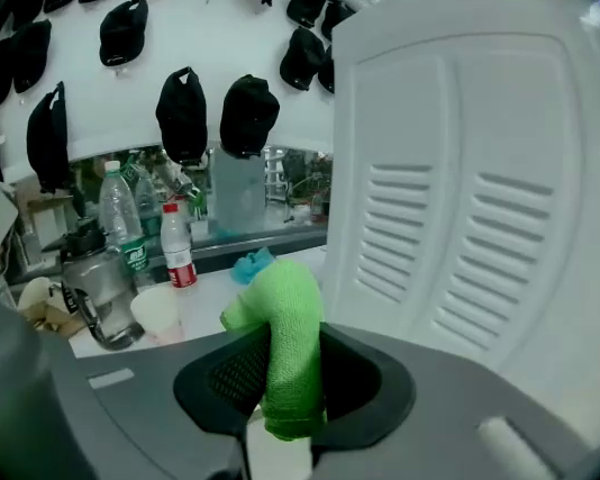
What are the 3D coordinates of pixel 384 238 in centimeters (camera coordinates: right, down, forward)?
(7.2, -0.1, 13.6)

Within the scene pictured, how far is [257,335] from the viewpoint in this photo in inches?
3.37

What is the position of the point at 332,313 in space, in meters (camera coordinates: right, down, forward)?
(0.041, 0.094, 0.206)

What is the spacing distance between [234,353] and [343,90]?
0.219 m

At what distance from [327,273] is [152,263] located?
480 mm

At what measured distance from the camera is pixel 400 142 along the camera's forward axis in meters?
0.107

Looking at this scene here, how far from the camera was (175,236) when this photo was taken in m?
0.318

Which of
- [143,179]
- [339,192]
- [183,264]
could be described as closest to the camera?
[339,192]

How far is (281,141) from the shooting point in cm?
54.0

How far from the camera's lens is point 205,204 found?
53.5cm

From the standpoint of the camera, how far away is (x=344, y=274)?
181 mm

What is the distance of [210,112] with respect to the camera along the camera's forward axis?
0.386 meters

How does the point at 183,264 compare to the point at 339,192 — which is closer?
the point at 339,192

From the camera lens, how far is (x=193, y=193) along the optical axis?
503 millimetres

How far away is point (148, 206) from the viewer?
452mm

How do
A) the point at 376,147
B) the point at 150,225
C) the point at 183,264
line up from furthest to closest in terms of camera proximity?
the point at 150,225
the point at 183,264
the point at 376,147

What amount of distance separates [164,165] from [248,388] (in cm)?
59.6

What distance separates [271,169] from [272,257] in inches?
13.38

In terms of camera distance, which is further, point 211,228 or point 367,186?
point 211,228

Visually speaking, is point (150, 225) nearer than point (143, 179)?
No

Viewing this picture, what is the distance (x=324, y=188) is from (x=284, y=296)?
769mm

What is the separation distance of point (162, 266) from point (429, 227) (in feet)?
1.779

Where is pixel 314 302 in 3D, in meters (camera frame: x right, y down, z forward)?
(0.009, 0.040, 0.103)
